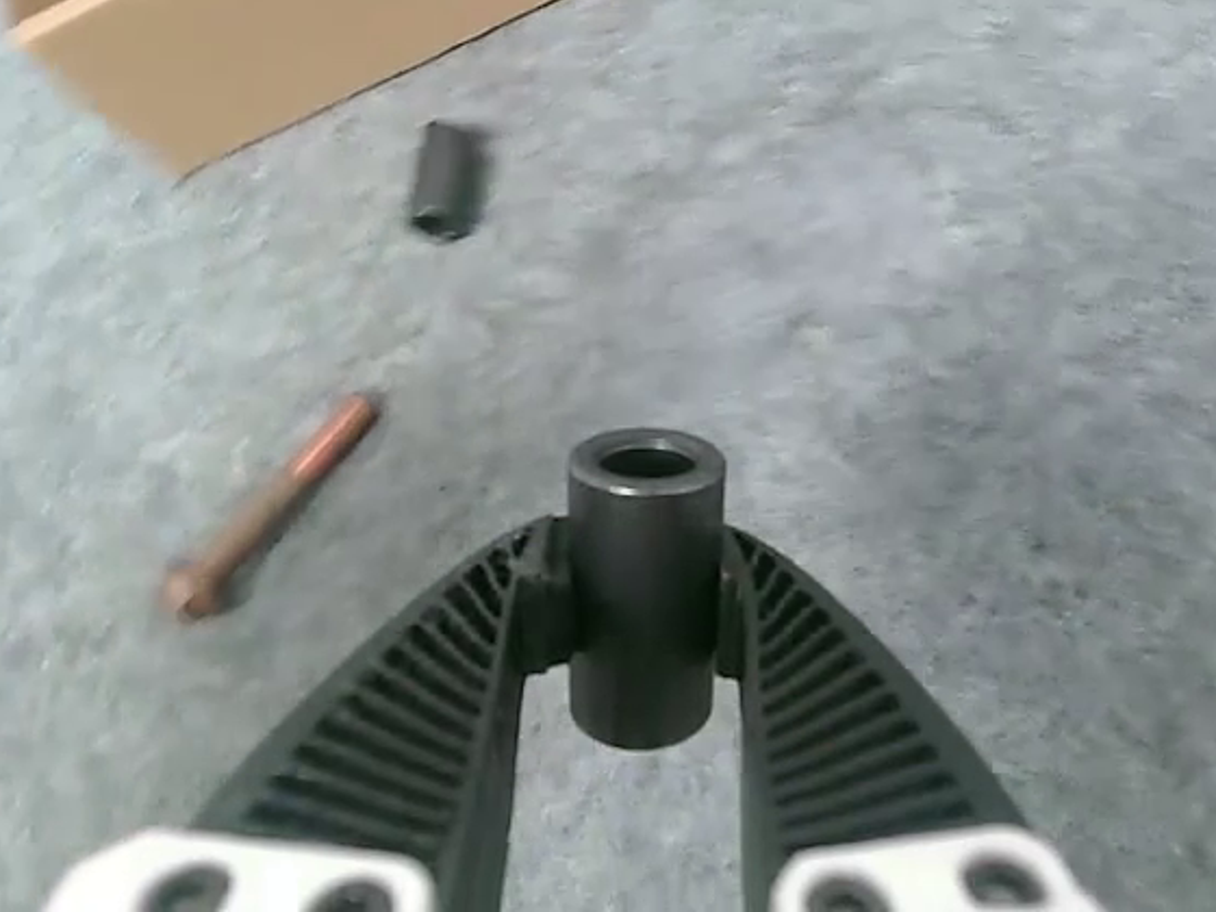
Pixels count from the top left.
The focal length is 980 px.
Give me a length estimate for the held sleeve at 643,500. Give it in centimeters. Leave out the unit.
4.2

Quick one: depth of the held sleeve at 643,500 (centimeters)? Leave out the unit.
11.6

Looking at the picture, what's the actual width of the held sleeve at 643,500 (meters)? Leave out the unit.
0.017

